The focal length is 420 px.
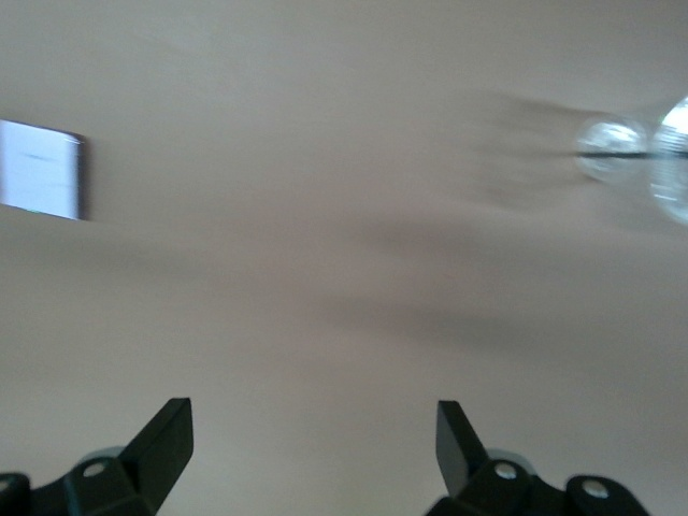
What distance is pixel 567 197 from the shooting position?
0.410 metres

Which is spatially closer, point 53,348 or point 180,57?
point 180,57

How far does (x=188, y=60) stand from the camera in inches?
15.17

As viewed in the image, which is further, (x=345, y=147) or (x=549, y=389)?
(x=549, y=389)

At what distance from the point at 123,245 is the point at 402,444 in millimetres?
394

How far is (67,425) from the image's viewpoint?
0.513 meters

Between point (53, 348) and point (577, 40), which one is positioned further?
point (53, 348)

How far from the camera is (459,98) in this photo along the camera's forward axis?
38.7cm

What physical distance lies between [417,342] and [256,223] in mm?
218

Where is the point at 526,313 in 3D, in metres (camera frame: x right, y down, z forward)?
(0.194, 0.058, 0.448)

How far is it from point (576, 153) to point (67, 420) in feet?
2.144

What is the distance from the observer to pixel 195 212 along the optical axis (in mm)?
428

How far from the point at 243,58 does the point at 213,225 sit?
164 mm

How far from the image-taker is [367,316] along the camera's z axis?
1.493 ft

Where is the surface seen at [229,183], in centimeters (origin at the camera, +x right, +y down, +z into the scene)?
(-11.8, -7.7, 41.8)

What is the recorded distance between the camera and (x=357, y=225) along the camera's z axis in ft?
1.397

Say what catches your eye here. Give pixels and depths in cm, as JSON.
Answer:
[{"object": "phone", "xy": [42, 168], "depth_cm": 40.3}]

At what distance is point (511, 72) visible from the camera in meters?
0.378
